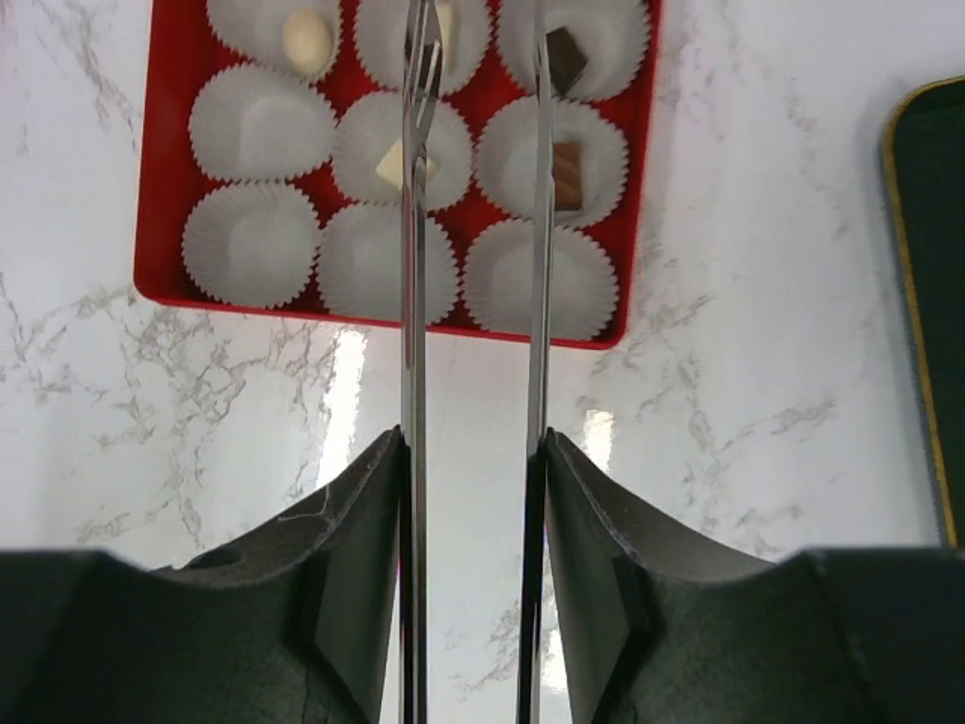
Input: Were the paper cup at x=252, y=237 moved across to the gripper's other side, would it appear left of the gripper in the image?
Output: no
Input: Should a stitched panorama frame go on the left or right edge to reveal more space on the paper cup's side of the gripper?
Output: left
